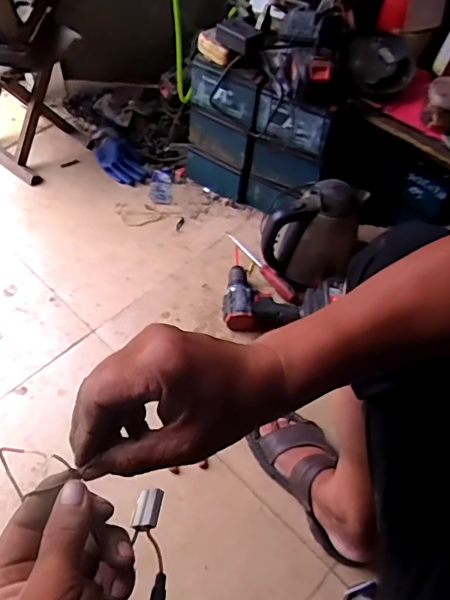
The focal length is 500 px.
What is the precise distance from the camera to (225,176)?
3.922ft

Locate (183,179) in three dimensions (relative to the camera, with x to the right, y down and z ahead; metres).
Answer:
(-0.105, -0.302, 1.263)

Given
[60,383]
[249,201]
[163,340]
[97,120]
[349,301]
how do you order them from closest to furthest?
[163,340] < [349,301] < [60,383] < [249,201] < [97,120]

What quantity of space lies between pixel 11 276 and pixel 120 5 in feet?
2.283

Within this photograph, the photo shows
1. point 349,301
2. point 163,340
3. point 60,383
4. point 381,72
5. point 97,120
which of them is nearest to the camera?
point 163,340

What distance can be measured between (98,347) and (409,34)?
0.927 meters

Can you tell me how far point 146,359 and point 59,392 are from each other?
679 millimetres

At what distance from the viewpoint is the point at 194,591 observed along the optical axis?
28.98 inches

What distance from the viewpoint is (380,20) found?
43.81 inches

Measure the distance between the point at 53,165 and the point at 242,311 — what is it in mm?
660

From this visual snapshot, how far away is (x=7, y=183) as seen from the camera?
3.955 feet

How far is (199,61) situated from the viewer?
103.9 cm

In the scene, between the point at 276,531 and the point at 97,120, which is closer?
the point at 276,531

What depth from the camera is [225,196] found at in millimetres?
1220

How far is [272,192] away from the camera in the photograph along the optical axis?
1164 mm

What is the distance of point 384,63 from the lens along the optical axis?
101.5 centimetres

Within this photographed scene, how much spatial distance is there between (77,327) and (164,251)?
0.269m

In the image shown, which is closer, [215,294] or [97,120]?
[215,294]

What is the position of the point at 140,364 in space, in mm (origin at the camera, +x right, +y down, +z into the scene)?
(-49, 38, 284)

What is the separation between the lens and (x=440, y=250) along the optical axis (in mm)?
382

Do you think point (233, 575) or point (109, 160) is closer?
point (233, 575)

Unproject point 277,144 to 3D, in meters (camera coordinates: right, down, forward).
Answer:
(0.107, -0.322, 1.057)

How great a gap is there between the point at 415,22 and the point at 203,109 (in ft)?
1.614
